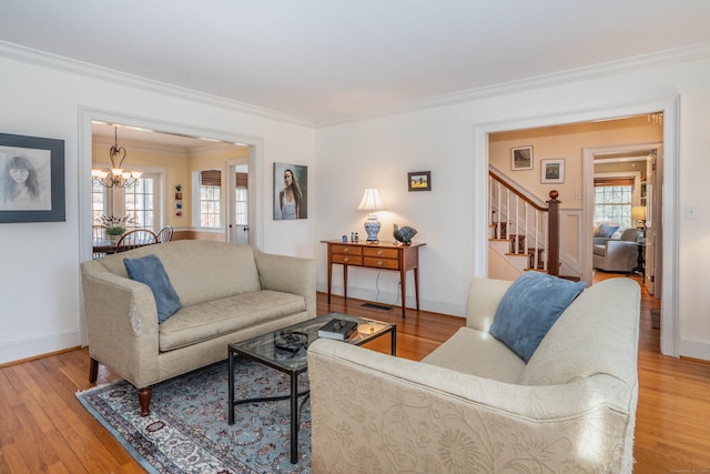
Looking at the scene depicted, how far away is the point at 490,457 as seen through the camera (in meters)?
0.88

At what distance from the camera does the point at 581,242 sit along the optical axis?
5.89m

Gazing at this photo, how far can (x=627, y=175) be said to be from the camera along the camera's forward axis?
32.3ft

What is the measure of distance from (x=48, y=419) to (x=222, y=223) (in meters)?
5.35

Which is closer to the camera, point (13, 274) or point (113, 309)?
point (113, 309)

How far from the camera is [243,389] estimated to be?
252cm

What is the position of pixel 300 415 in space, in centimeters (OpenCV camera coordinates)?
(-31, 100, 217)

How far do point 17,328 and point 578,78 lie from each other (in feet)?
16.7

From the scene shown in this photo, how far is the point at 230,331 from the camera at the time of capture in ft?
8.52

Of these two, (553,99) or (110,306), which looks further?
(553,99)

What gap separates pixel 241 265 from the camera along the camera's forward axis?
11.0ft

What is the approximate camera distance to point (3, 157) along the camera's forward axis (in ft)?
9.41

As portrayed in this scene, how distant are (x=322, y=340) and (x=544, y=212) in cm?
526

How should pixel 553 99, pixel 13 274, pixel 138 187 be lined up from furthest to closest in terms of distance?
pixel 138 187 → pixel 553 99 → pixel 13 274

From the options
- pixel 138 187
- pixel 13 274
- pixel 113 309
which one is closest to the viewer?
pixel 113 309

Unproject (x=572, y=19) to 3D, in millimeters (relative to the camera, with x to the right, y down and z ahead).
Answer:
(1401, -1397, 2494)

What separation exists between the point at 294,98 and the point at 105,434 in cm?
338

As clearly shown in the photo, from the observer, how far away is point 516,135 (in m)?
6.34

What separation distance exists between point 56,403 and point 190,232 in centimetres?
563

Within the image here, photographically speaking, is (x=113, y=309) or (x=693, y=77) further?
(x=693, y=77)

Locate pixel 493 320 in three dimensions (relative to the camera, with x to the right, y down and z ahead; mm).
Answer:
(791, 476, 2223)

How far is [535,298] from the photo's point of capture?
183cm

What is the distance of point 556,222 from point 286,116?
3.86 metres
